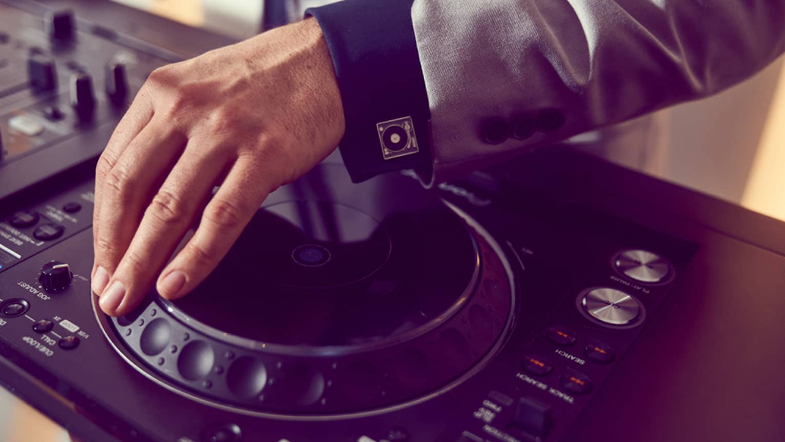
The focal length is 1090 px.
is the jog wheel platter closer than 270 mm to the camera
no
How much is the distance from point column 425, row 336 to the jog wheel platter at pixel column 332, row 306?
approximately 48 mm
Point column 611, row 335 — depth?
approximately 563 mm
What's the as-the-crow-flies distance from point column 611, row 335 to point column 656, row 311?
approximately 37 mm
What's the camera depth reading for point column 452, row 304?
approximately 548 mm
